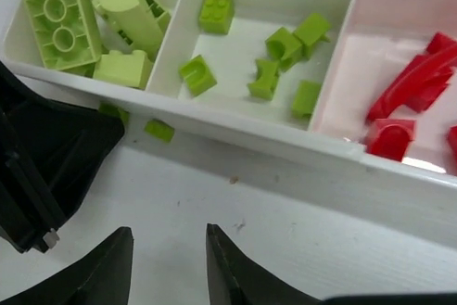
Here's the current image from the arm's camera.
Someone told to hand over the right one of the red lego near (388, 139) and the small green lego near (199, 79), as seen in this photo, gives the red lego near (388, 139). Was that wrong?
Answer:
no
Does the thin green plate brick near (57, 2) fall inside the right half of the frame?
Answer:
no
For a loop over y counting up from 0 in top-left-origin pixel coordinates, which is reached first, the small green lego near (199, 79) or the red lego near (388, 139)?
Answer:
the small green lego
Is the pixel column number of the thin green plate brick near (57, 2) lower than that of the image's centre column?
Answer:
yes
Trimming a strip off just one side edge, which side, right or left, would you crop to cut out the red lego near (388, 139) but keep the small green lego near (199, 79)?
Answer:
right
